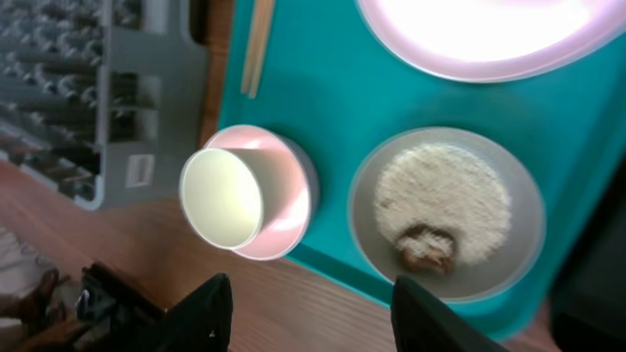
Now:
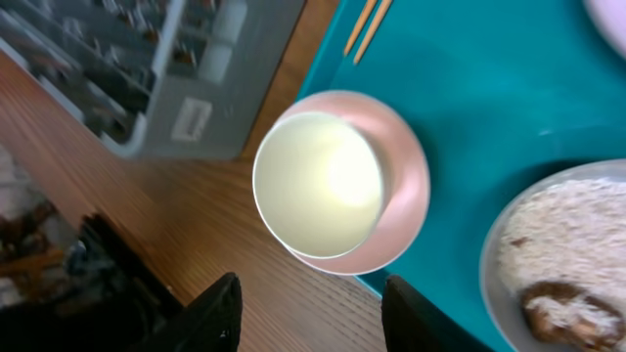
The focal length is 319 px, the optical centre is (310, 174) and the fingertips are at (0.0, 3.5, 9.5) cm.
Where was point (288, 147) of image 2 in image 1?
[197, 178]
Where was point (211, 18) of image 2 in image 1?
[133, 92]
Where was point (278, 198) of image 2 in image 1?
[198, 214]
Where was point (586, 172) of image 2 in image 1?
[411, 141]
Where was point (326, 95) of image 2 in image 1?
[223, 131]
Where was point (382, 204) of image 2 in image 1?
[261, 200]
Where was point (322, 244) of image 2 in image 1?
[234, 237]
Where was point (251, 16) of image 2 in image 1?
[164, 83]
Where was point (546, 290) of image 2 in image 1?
[408, 234]
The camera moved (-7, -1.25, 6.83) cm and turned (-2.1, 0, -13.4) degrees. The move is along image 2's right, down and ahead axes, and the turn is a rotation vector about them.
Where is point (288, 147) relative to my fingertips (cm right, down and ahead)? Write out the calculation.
Same point in image 1: (197, 178)
Lens distortion: small
Without the rotation = (197, 178) rotated by (2.1, 0, 13.4) degrees = (200, 140)
Shift in x = 200 - 288 = -88 px
Pixels from centre = 200 - 310 = -110 px
Depth = (focal length * move right - pixels from centre * move ahead) / shift = (319 * (-7) - (-110) * 6.83) / (-88) = (-2233 - (-751.3)) / (-88) = -1481.7 / (-88) = 16.8 cm
Right of the camera = (x - centre x) * depth / focal length = (288 - 310) * 16.8 / 319 = -1.2 cm
Down from the camera = (y - centre y) * depth / focal length = (147 - 174) * 16.8 / 319 = -1.4 cm
Offset = (right, down, depth) - fingertips = (-1.2, -1.4, 16.8) - (0.0, 3.5, 9.5) = (-1.2, -4.9, 7.3) cm
Would the fingertips close on that exact spot? no
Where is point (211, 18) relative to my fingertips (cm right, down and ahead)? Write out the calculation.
Same point in image 1: (133, 92)
Lens distortion: small
Without the rotation = (133, 92) rotated by (2.1, 0, 13.4) degrees = (156, 40)
Shift in x = 156 - 211 = -55 px
Pixels from centre = 156 - 310 = -154 px
Depth = (focal length * move right - pixels from centre * move ahead) / shift = (319 * (-7) - (-154) * 6.83) / (-55) = (-2233 - (-1051.82)) / (-55) = -1181.18 / (-55) = 21.5 cm
Right of the camera: about -6.7 cm
Down from the camera: about -10.7 cm
Offset = (right, down, depth) - fingertips = (-6.7, -10.7, 21.5) - (0.0, 3.5, 9.5) = (-6.7, -14.2, 12.0) cm
Would the fingertips close on that exact spot? no
